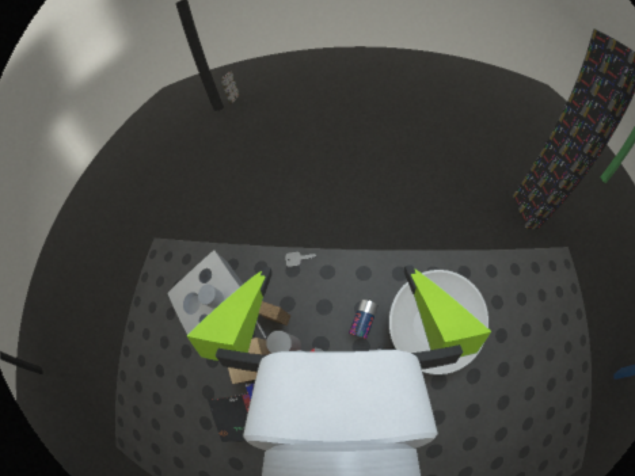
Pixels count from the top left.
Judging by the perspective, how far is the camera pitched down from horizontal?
59°.
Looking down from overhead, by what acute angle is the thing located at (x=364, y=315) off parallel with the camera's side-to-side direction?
66°.
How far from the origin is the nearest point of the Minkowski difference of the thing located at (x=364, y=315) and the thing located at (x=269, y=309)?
8.8 cm.
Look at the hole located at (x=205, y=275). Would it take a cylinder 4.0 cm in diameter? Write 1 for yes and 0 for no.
0
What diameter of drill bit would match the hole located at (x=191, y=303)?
3.5 cm.
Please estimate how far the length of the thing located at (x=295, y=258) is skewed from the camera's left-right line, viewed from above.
7°.
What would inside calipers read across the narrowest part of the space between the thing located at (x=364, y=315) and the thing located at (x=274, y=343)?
6.8 cm.
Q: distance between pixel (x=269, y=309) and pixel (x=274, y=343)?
4.5 cm.
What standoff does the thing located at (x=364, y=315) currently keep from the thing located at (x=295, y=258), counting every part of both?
10.3 cm.
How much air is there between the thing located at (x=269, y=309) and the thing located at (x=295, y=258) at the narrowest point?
7.3 cm.
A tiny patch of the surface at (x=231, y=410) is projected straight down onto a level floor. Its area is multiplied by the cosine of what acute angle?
0°.
